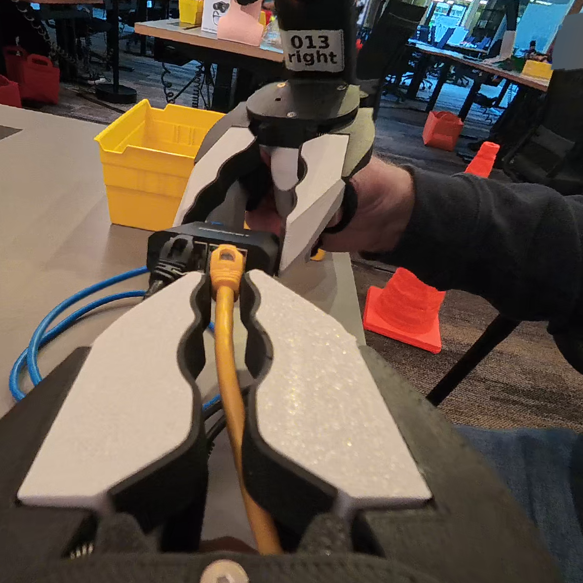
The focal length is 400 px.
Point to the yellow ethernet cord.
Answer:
(227,349)

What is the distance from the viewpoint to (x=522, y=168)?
2561 mm

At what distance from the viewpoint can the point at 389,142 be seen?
434.0 centimetres

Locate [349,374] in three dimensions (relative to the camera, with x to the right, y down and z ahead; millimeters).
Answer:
(11, 18, 88)

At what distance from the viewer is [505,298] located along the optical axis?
14.76 inches

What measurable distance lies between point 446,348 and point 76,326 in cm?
156.8

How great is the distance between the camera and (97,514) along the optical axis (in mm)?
56

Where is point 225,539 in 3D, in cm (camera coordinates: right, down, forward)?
(-4.0, 14.4, 22.2)

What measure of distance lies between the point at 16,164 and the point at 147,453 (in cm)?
64.6

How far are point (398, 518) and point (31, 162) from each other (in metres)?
0.681

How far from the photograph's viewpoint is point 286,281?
460mm

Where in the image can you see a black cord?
(171, 261)

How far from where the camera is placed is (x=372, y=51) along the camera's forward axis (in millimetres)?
2337

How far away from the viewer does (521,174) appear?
2580mm

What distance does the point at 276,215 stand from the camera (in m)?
0.288

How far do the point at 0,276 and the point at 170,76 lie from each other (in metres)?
5.105
